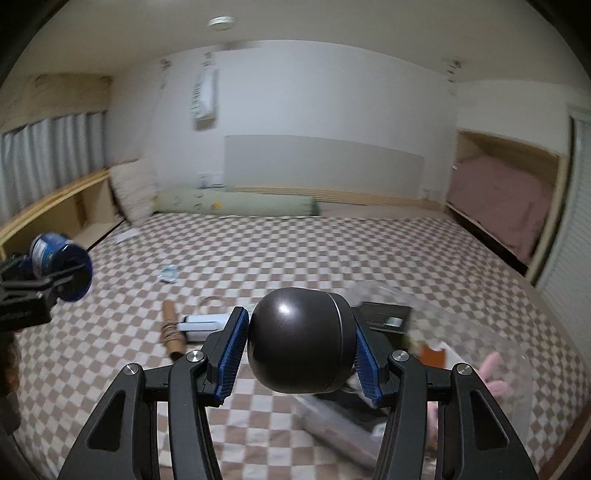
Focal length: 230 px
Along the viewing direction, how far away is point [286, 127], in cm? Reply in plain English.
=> Point [286, 127] sits 104.0 centimetres from the camera.
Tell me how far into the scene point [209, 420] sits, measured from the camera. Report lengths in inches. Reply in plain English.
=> Point [209, 420] has a depth from the camera of 12.2 inches.
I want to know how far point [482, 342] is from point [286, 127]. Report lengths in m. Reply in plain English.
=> Point [482, 342] and point [286, 127] are 1.166 metres apart.
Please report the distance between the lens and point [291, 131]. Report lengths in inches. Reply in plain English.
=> The z-distance from the camera to point [291, 131] is 41.4 inches.
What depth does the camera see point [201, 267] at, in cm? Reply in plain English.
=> Measured from the camera, point [201, 267] is 73.2 centimetres away.
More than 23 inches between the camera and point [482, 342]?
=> No
